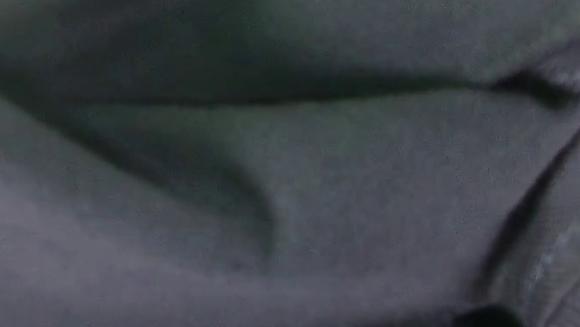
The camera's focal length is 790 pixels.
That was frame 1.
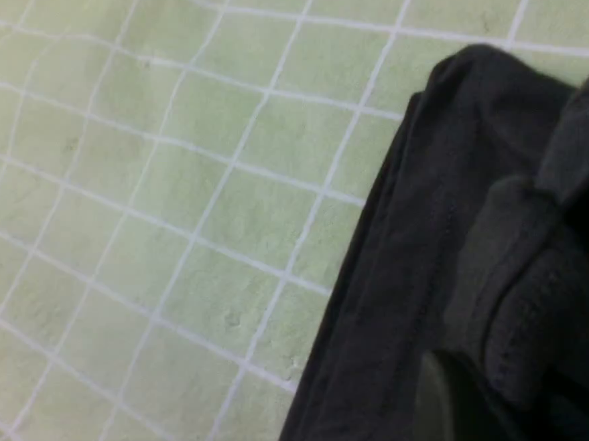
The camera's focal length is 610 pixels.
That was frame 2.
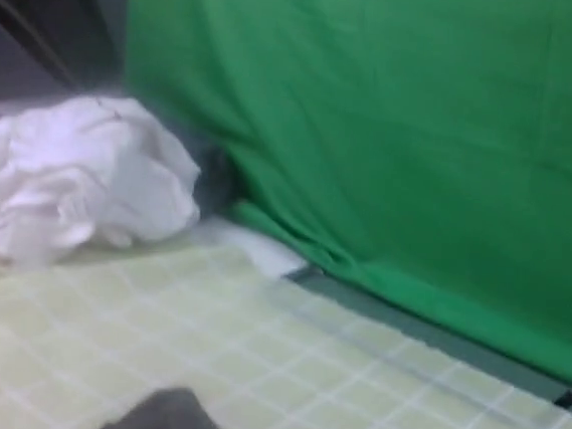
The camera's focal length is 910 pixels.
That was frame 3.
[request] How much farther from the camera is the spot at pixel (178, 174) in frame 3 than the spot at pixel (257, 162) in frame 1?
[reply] 788 mm
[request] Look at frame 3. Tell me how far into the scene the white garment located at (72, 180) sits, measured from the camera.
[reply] approximately 802 mm
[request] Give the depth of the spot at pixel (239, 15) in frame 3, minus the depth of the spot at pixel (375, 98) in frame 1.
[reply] 807 mm
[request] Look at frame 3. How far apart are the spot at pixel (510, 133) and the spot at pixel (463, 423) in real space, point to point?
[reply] approximately 244 mm
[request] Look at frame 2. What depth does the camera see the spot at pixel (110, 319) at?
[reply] approximately 274 mm
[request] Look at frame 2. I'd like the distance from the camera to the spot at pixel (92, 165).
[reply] approximately 312 mm
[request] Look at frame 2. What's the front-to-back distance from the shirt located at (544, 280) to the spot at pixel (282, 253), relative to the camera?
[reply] approximately 154 mm
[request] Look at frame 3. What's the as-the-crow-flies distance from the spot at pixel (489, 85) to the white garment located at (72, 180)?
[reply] approximately 358 mm
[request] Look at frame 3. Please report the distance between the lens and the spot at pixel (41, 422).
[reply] approximately 602 mm
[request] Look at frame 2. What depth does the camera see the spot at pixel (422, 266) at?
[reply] approximately 221 mm
